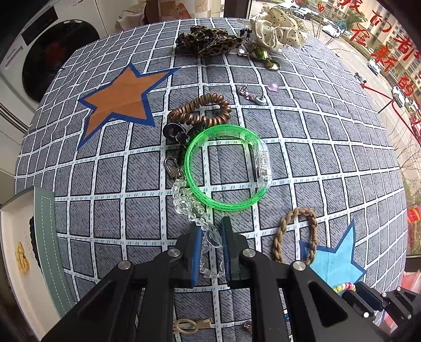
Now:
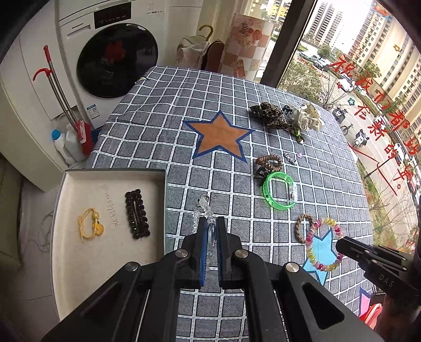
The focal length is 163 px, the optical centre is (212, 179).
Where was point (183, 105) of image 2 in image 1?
[86, 79]
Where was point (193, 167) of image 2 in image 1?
[76, 163]
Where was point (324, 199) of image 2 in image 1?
[335, 165]
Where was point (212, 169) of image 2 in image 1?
[98, 157]
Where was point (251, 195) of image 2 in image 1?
[160, 191]
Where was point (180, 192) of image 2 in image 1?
[63, 208]
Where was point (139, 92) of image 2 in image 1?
[53, 87]
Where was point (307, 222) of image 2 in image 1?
[303, 224]
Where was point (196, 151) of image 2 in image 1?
[82, 137]
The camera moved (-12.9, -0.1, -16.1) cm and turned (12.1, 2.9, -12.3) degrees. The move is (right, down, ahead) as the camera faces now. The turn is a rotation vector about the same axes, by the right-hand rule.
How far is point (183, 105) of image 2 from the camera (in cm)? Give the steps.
In image 1: (86, 79)
Lens distortion: too large to triangulate
Depth ≈ 37.8 cm
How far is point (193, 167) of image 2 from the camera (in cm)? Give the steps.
In image 1: (76, 163)
Lens distortion: too large to triangulate
Depth ≈ 29.9 cm
